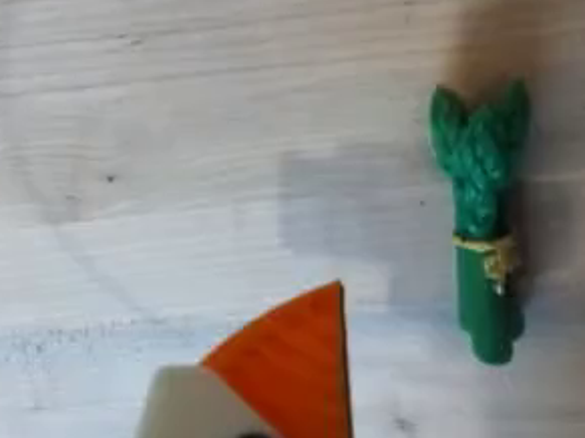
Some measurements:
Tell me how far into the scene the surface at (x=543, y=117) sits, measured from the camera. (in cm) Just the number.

26.0

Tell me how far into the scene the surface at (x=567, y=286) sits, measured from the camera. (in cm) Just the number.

27.8

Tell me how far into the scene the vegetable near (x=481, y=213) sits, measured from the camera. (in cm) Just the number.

25.3

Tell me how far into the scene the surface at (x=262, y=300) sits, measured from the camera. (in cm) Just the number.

30.6

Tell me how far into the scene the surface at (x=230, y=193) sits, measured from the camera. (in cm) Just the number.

29.3

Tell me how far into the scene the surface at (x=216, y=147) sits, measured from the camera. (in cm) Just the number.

28.8

